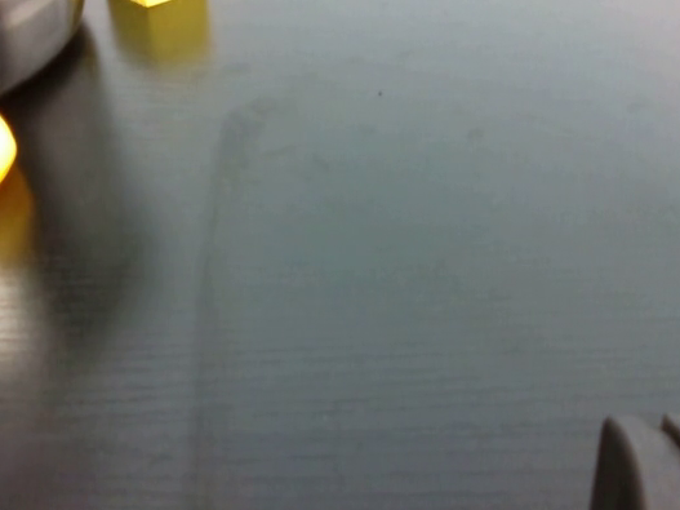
* **pixel column 377, row 456 camera range:** 25.6 centimeters
* **depth of pixel column 232, row 190:** 34.0 centimeters
* **distance from camera to pixel column 302, row 67:** 42.9 centimeters
* **pixel column 293, row 473 depth:** 24.8 centimeters
* **camera-to-pixel column 170, row 297 distance:** 29.0 centimeters
* **camera depth of pixel column 385, row 226:** 33.5 centimeters
* **pixel column 420, row 87 depth estimate:** 42.4 centimeters
